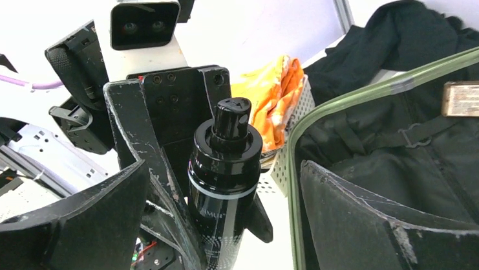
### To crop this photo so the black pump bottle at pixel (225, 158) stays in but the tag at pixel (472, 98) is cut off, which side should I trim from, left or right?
right

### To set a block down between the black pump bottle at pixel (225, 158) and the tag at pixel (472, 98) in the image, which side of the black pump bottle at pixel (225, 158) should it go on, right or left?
right

